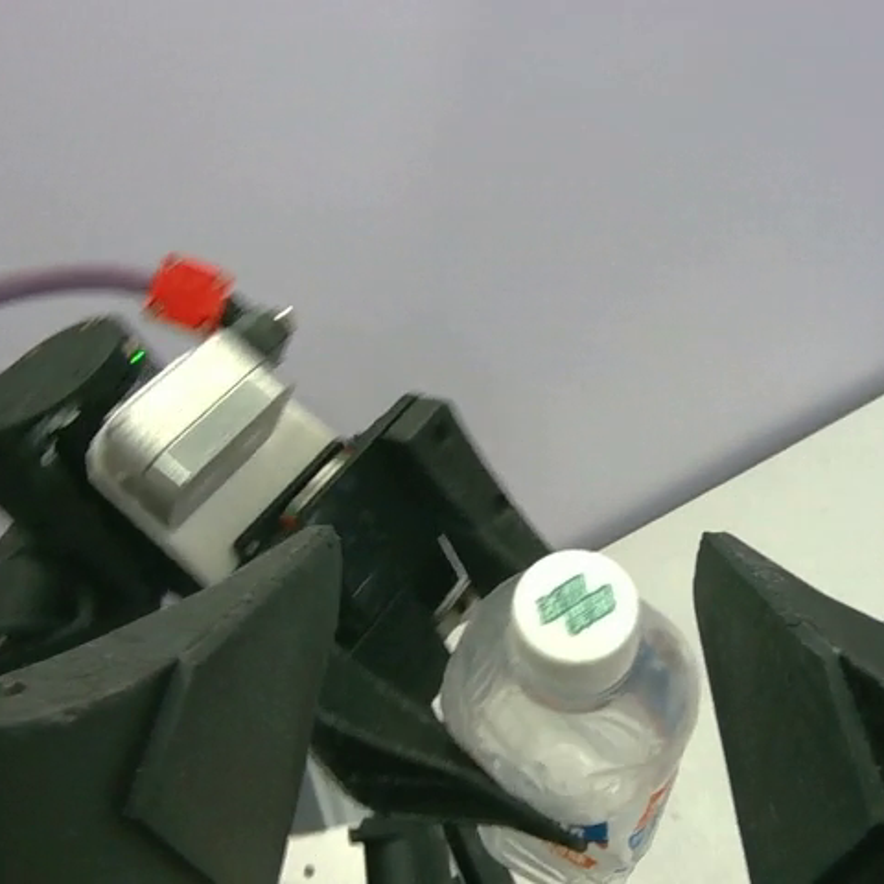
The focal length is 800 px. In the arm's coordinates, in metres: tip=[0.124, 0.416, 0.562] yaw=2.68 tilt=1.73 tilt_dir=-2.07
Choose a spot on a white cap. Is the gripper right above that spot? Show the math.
White cap: at (577, 593)
Where the gripper would land: (566, 692)
Offset right in the image ~ 0.006 m
Offset up in the image ~ 0.017 m
Image right, in the arm's axes = (cos(yaw), sin(yaw)) = (cos(2.68), sin(2.68)) = (-0.895, 0.445)
Image up, in the arm's axes = (-sin(yaw), cos(yaw)) = (-0.445, -0.895)
Move = offset right * image right + offset up * image up = 0.006 * (-0.895, 0.445) + 0.017 * (-0.445, -0.895) = (-0.013, -0.013) m
Target = tip + move = (0.124, 0.416) + (-0.013, -0.013) = (0.111, 0.403) m
Distance to move = sqrt((-0.013)**2 + (-0.013)**2) = 0.018 m
Lined up (within 0.02 m)? 0.018 < 0.02, so yes
